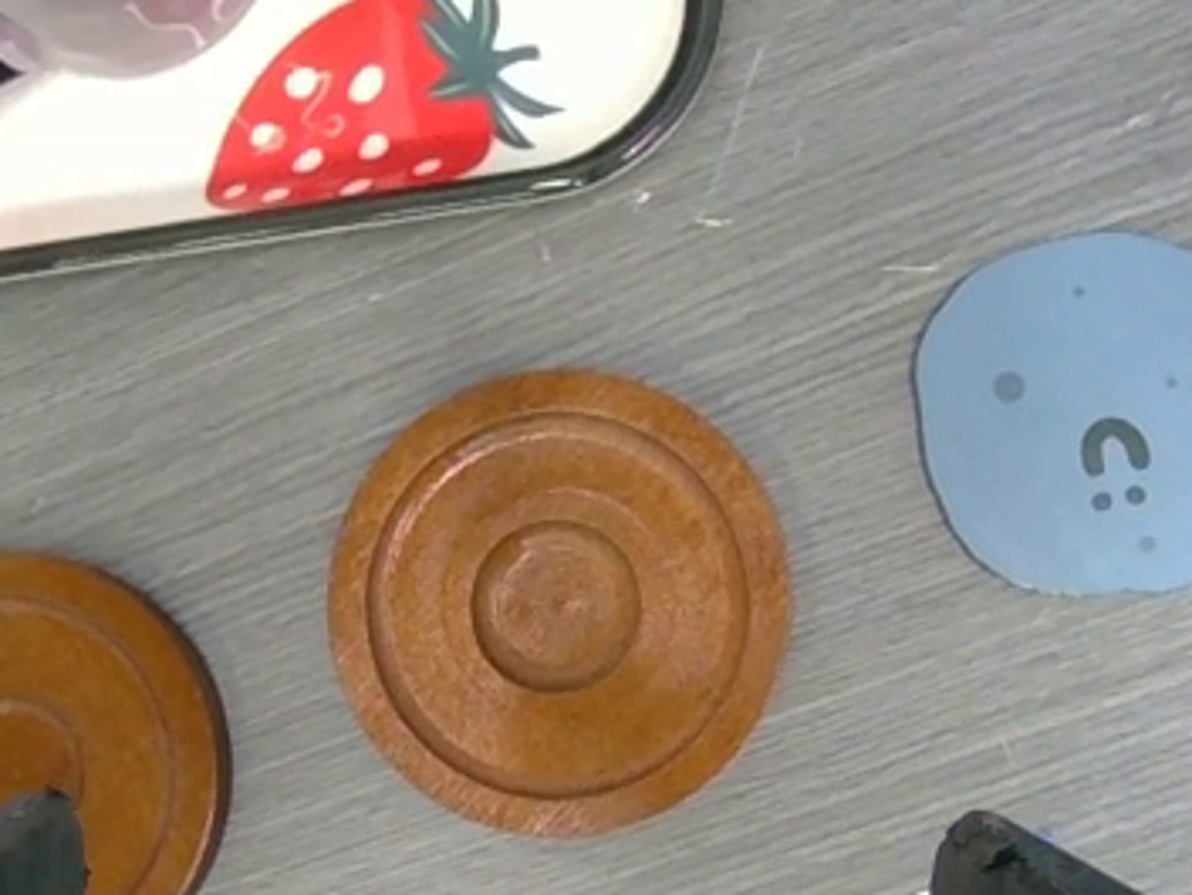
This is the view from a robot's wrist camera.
- Moving the light-blue coaster at (1116,413) away from the photo's centre by pulling: which side is the puller on, right or left?
A: left
B: right
- B
- Would the light-blue coaster at (1116,413) sit on the right once the photo is rotated through 180 degrees?
A: no
B: yes
- A
